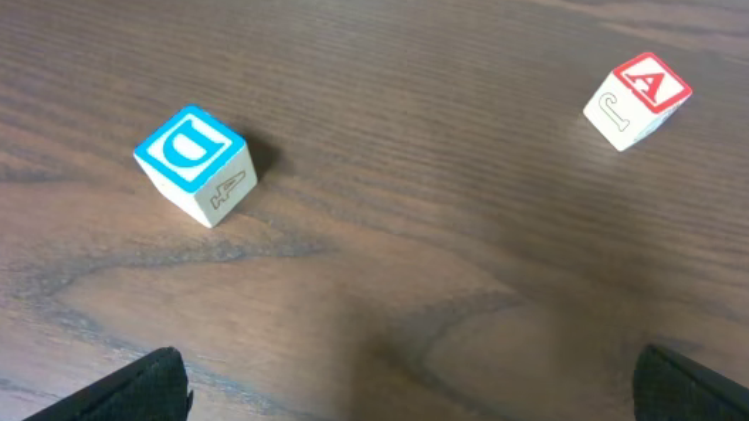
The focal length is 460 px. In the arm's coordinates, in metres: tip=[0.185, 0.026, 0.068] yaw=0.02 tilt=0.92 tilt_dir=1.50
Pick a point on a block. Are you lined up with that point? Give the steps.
Block: at (195, 159)
Where the gripper would land if lowered vertically: (377, 414)
Error right in the image ≈ -0.070 m
Error up in the image ≈ 0.081 m
Image right, in the arm's axes = (cos(yaw), sin(yaw)) = (cos(0.02), sin(0.02)) = (1.000, 0.020)
Image up, in the arm's axes = (-sin(yaw), cos(yaw)) = (-0.020, 1.000)
Move = error right · image right + error up · image up = -0.070 · (1.000, 0.020) + 0.081 · (-0.020, 1.000) = (-0.072, 0.080) m
Target = tip + move = (0.185, 0.026) + (-0.072, 0.080) = (0.113, 0.106) m
Distance to move = √((-0.072)² + 0.080²) = 0.108 m
Lined up (within 0.02 m)? 0.108 ≥ 0.02, so no
